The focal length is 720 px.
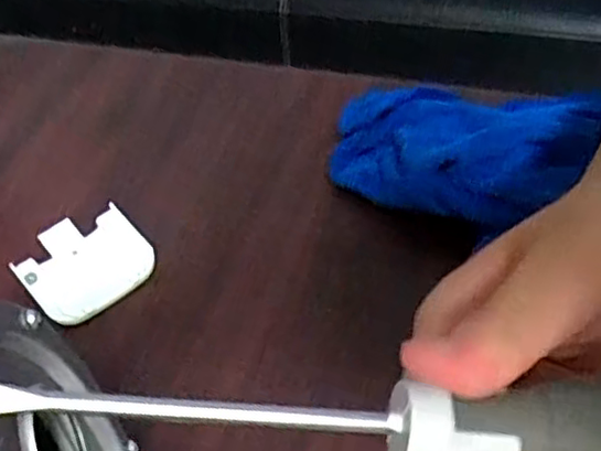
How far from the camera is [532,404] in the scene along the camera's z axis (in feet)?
0.552

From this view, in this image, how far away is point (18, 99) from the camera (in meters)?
0.643

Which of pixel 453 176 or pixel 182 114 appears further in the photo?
pixel 182 114

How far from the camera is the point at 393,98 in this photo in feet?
1.631

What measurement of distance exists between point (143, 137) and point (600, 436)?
55.7 cm

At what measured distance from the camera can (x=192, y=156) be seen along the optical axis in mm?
671

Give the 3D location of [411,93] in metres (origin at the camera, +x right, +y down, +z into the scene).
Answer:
(0.078, -0.092, 0.497)

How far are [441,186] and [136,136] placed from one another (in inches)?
13.13

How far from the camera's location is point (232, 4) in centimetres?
184.5

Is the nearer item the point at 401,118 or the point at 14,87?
the point at 401,118

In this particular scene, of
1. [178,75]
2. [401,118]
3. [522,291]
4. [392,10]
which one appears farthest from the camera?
[392,10]

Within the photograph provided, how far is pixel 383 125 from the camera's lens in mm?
479

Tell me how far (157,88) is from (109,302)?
263mm

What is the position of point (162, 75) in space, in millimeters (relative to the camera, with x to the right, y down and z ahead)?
(-120, -131, 633)

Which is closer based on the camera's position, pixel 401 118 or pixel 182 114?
pixel 401 118

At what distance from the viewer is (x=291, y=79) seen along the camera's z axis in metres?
0.619

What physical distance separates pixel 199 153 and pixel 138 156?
0.056 meters

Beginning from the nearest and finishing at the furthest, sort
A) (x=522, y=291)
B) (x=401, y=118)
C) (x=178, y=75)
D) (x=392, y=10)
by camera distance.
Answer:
(x=522, y=291)
(x=401, y=118)
(x=178, y=75)
(x=392, y=10)

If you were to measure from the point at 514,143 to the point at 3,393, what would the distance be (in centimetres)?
35.1

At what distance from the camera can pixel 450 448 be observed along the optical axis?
6.32 inches

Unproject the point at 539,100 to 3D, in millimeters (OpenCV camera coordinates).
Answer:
(167, -87, 496)

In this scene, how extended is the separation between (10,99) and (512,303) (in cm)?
57.4

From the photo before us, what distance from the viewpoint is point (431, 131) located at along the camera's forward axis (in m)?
0.462
